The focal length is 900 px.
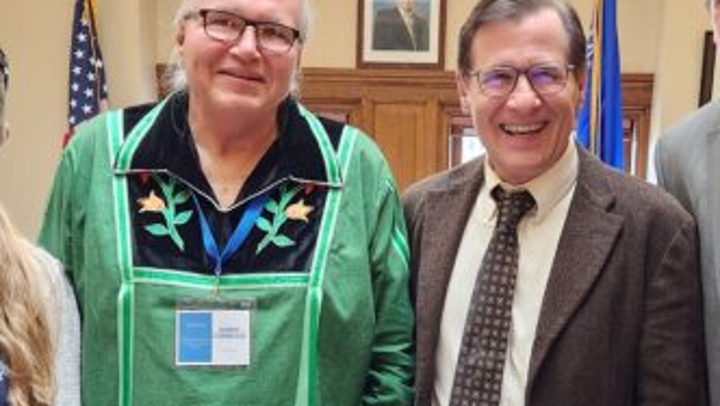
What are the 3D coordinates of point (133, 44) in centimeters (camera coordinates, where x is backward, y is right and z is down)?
(-564, -137, -95)

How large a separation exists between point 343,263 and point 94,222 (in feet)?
1.28

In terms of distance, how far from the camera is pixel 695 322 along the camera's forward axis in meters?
1.32

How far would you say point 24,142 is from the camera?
5699 millimetres

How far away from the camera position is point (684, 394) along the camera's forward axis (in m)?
1.30

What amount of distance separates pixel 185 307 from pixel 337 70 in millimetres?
4528

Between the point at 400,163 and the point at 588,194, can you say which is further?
the point at 400,163

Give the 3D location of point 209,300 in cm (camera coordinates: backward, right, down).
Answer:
(-136, -22, 15)

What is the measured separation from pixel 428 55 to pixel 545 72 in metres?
4.45

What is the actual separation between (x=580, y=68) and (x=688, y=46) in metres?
4.30

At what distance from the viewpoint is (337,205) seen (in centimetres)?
146

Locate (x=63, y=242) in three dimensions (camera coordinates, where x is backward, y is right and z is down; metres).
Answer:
(-1.48, -0.48, 0.06)

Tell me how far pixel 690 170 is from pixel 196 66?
2.65 feet

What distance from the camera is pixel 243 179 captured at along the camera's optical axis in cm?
147

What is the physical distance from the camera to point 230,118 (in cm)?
144

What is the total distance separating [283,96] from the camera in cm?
149

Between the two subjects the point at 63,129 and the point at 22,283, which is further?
the point at 63,129

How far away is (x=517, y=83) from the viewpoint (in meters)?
1.35

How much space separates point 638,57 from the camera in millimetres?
5671

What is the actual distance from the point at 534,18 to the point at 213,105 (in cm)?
51
